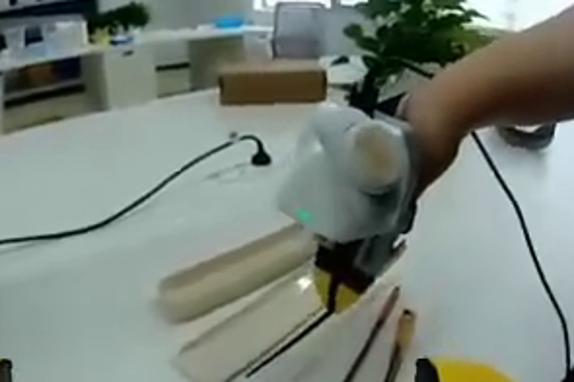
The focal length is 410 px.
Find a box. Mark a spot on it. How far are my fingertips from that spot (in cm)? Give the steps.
Where the fingertips would meet: at (221, 335), depth ~ 12.4 cm
Box: at (253, 82), depth ~ 111.4 cm
Ahead = object depth - fingertip depth = 111.4 - 12.4 = 99.0 cm
Right of the fingertips ~ 6.8 cm
Down from the fingertips ~ -30.7 cm
Total distance = sqrt(ahead**2 + right**2 + down**2) = sqrt(99.0**2 + 6.8**2 + (-30.7)**2) = 103.9 cm
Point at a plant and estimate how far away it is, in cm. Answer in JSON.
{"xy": [423, 26], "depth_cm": 101.7}
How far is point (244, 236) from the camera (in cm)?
54.2
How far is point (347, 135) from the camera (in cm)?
19.9
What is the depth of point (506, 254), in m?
0.45
